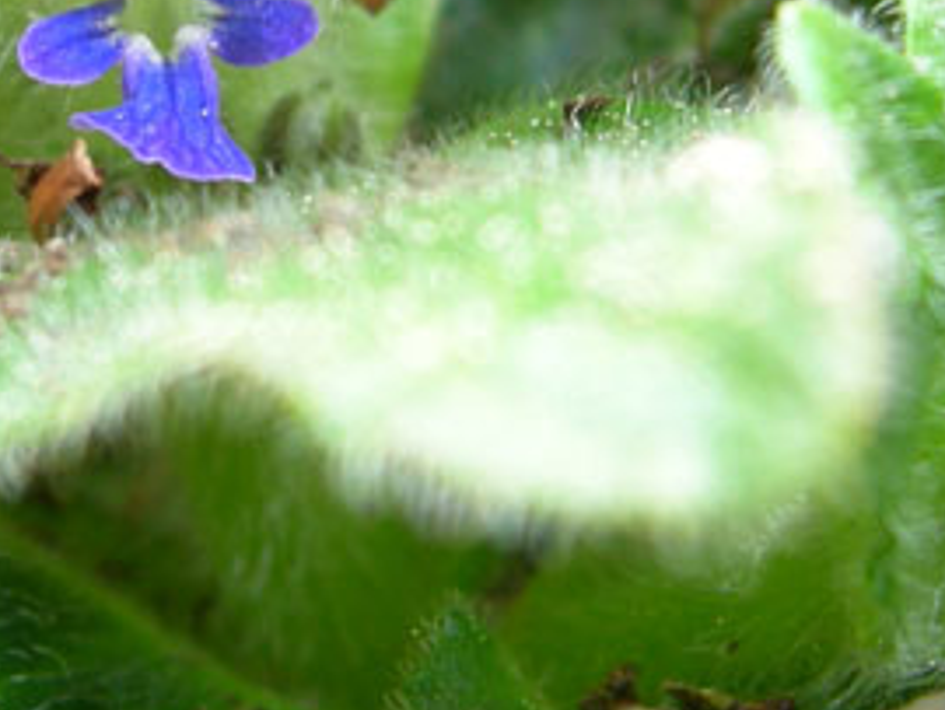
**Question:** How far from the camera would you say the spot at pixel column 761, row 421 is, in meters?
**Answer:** 0.099 m

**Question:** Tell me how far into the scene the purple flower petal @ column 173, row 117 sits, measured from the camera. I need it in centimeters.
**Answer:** 12.7 cm

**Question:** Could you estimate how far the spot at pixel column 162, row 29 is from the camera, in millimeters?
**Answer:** 132 mm

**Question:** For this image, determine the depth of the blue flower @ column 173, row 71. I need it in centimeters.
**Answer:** 12.9 cm

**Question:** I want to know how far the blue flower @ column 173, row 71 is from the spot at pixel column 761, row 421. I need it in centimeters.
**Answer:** 3.6 cm

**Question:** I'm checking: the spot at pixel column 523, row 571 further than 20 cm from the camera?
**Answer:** no

